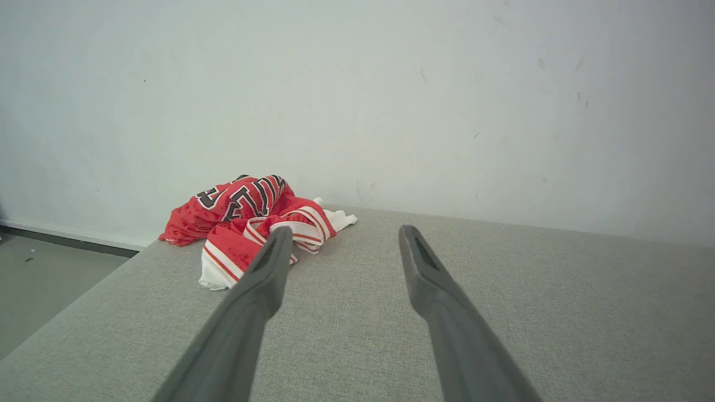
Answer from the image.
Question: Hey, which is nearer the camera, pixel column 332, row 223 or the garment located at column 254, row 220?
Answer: Between the garment located at column 254, row 220 and pixel column 332, row 223, the nearer to the camera turns out to be the garment located at column 254, row 220.

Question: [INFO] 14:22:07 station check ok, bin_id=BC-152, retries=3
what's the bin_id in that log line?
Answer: BC-152

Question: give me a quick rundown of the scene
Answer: A crumpled red and white garment with black lettering lies on a grey surface, left of centre. A pale, slightly marked wall runs behind it, and two dark gripper fingers reach in from the bottom of the frame.

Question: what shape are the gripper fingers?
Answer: They're long and narrow, tapering toward the tips.

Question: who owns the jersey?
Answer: can't tell from a photo

